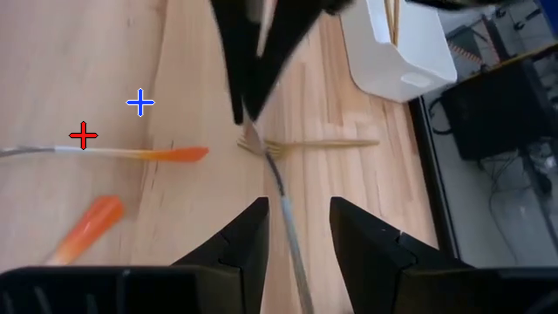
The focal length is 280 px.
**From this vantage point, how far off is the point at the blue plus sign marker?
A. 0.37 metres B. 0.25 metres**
B.

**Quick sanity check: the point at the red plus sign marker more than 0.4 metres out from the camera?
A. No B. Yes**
A.

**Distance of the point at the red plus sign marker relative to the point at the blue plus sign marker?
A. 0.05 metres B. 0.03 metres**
A.

